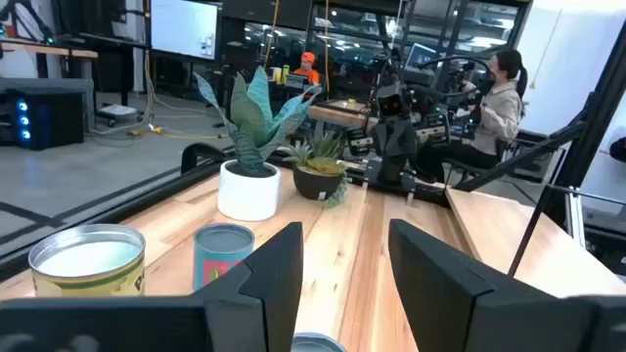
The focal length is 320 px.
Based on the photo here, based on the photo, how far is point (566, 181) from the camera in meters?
0.660

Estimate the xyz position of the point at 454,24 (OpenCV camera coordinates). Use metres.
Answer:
(1.689, -1.887, 3.839)

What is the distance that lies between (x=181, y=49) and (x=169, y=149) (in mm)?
1835

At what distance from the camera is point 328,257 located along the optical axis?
0.449m

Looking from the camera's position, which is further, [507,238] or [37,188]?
[37,188]

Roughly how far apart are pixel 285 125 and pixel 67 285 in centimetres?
34.4

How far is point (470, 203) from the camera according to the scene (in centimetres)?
63.3

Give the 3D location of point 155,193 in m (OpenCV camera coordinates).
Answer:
(-0.260, 0.022, 0.509)

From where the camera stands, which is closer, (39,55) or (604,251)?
(604,251)

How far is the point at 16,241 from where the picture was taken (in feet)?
5.464

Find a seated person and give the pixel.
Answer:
[497,103]

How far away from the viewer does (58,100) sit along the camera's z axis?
9.352ft

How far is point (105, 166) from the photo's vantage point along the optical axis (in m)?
2.778

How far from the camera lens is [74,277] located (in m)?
0.198

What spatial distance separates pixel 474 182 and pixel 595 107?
0.260 m

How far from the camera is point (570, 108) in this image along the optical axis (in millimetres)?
3864

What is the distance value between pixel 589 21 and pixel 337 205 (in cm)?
472.0

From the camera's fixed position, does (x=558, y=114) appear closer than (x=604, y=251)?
No
